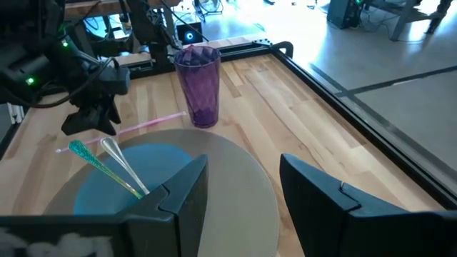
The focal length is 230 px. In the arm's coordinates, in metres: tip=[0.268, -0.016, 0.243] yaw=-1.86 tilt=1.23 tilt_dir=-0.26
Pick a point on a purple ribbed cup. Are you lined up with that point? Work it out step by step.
Purple ribbed cup: at (197, 59)
Spot straight below the gripper: below the picture
Gap right in the picture ≈ -0.080 m
Gap up in the picture ≈ 0.376 m
Picture right, in the arm's axes = (cos(yaw), sin(yaw)) = (cos(-1.86), sin(-1.86)) = (-0.285, -0.958)
Picture up, in the arm's axes = (-sin(yaw), cos(yaw)) = (0.958, -0.285)
Move = gap right * picture right + gap up * picture up = -0.080 * (-0.285, -0.958) + 0.376 * (0.958, -0.285) = (0.383, -0.031) m
Goal = tip + move = (0.268, -0.016) + (0.383, -0.031) = (0.651, -0.047) m
Distance to move = sqrt(0.383^2 + (-0.031)^2) = 0.384 m
Lined up (within 0.02 m)? 0.384 >= 0.02, so no
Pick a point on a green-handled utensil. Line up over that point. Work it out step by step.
Green-handled utensil: at (76, 146)
Spot straight below the gripper: below the picture
Gap right in the picture ≈ -0.253 m
Gap up in the picture ≈ 0.177 m
Picture right, in the arm's axes = (cos(yaw), sin(yaw)) = (cos(-1.86), sin(-1.86)) = (-0.285, -0.958)
Picture up, in the arm's axes = (-sin(yaw), cos(yaw)) = (0.958, -0.285)
Move = gap right * picture right + gap up * picture up = -0.253 * (-0.285, -0.958) + 0.177 * (0.958, -0.285) = (0.242, 0.192) m
Goal = tip + move = (0.268, -0.016) + (0.242, 0.192) = (0.510, 0.176) m
Distance to move = sqrt(0.242^2 + 0.192^2) = 0.309 m
Lined up before the move (within 0.02 m)? 0.309 >= 0.02, so no
